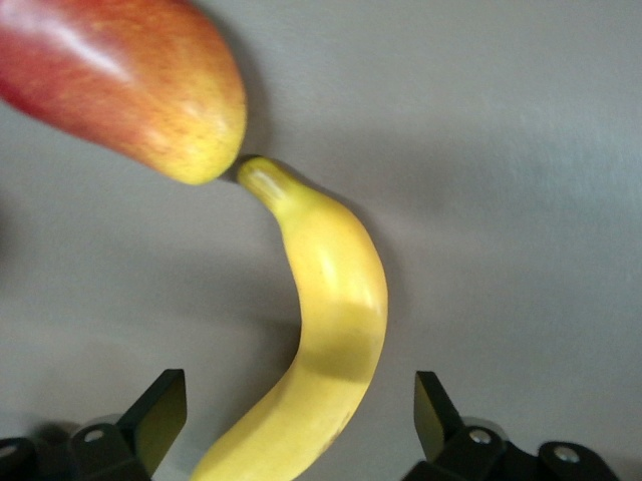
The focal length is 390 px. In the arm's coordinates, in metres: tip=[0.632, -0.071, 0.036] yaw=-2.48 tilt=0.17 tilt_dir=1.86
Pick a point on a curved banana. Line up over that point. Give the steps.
Curved banana: pixel (327, 340)
Spot straight below the gripper: (300, 387)
Error right in the picture ≈ 0.011 m
Error up in the picture ≈ 0.023 m
Picture right, in the arm's axes = (cos(yaw), sin(yaw)) = (cos(-2.48), sin(-2.48)) = (-0.789, -0.614)
Picture up, in the arm's axes = (-sin(yaw), cos(yaw)) = (0.614, -0.789)
Move = error right × picture right + error up × picture up = 0.011 × (-0.789, -0.614) + 0.023 × (0.614, -0.789) = (0.005, -0.025) m
New position = tip + move = (0.632, -0.071) + (0.005, -0.025) = (0.637, -0.096) m
Distance to move = √(0.005² + (-0.025)²) = 0.025 m
Lined up to begin with (within 0.02 m)? 0.025 ≥ 0.02, so no
